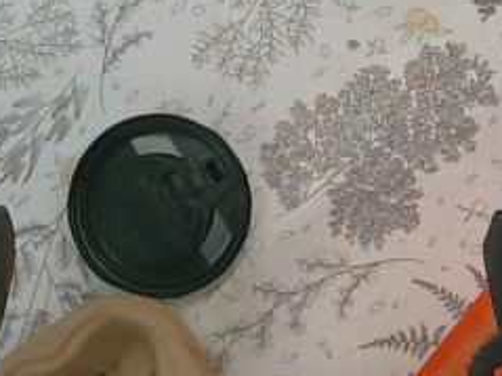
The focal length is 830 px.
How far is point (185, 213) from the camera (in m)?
0.423
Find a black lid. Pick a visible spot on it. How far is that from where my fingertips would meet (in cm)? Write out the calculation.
Where the fingertips would meet: pixel (248, 231), depth ≈ 14.9 cm
Black lid: pixel (158, 196), depth ≈ 42.5 cm
Ahead = object depth − fingertip depth = 42.5 − 14.9 = 27.6 cm
Right of the fingertips ≈ -4.9 cm
Down from the fingertips ≈ 1.5 cm
Straight-line distance = √(ahead² + right² + down²) = √(27.6² + (-4.9)² + 1.5²) = 28.1 cm
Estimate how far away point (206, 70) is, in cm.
45.0
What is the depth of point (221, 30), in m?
0.453
